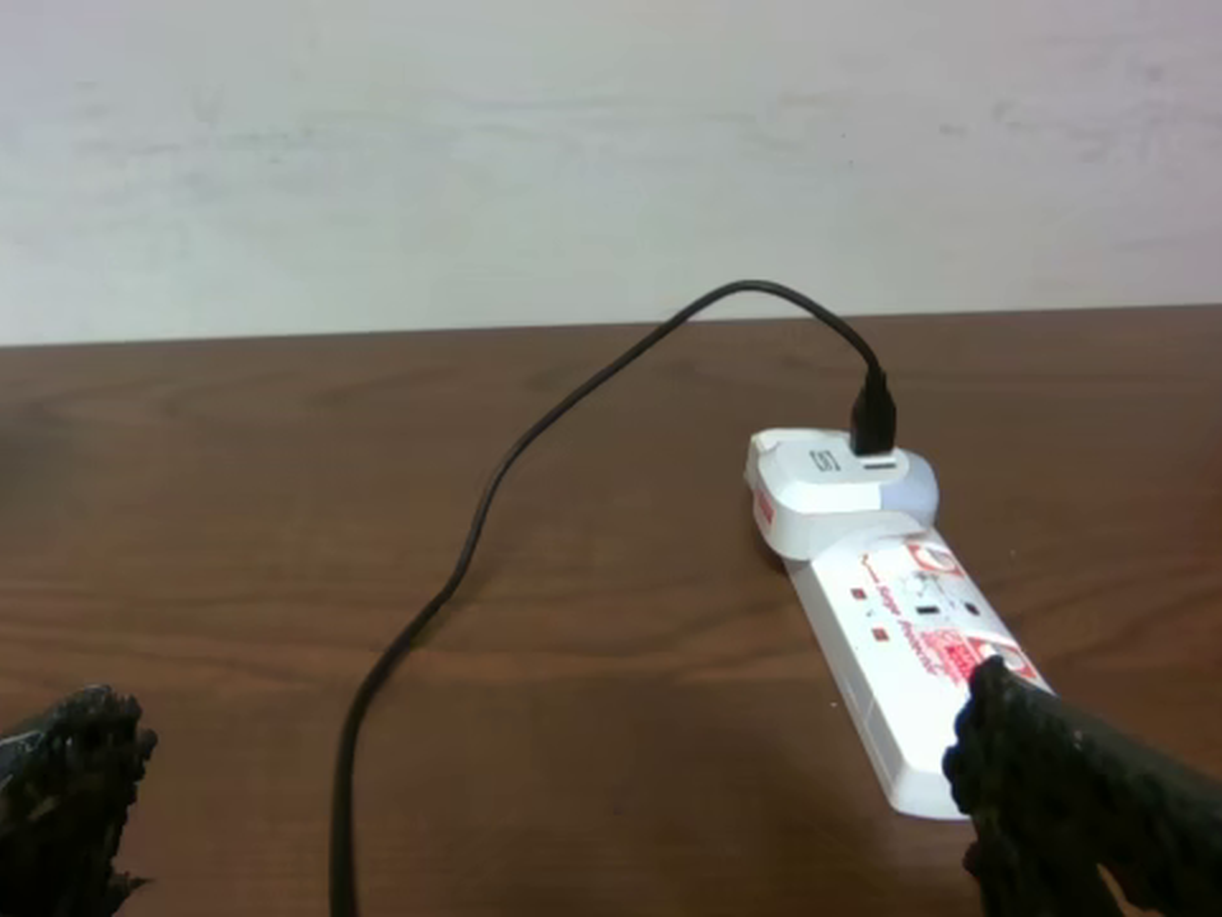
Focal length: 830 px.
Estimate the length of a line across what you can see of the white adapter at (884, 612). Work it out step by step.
Real size ≈ 6.6 cm
Edges: (820, 643), (967, 573)
Size in pixels = √((967 − 820)² + (643 − 573)²) = 163 px
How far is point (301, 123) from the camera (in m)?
0.540
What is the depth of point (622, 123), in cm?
54.1
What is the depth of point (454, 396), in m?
0.524
